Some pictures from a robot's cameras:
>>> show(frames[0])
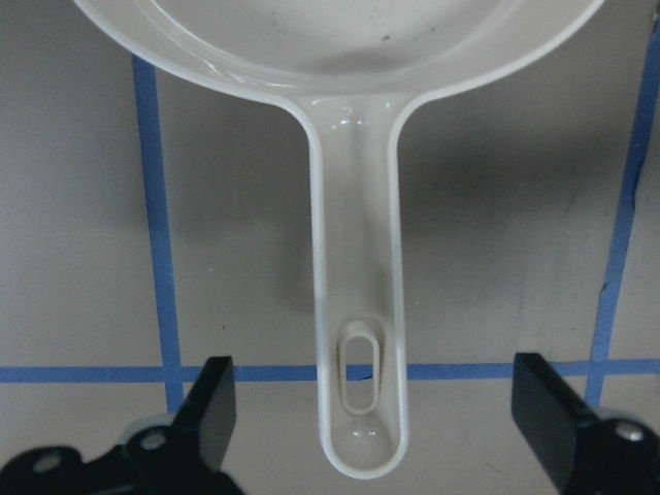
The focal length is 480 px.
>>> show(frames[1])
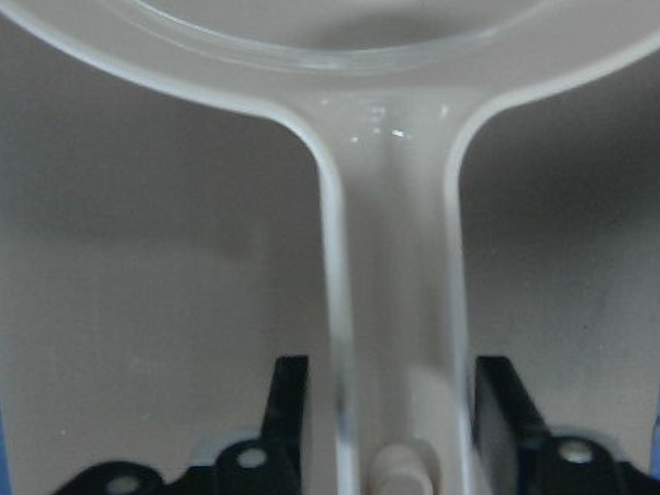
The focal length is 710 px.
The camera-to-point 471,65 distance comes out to 18 cm.
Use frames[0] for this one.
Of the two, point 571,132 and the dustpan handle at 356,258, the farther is point 571,132.
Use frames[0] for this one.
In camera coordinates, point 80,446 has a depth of 27 cm.
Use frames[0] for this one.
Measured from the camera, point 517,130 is 23 cm away.
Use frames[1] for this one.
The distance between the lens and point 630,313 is 24 cm.
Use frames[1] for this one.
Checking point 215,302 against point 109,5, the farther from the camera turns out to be point 215,302.
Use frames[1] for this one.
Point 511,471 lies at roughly 13 cm from the camera.
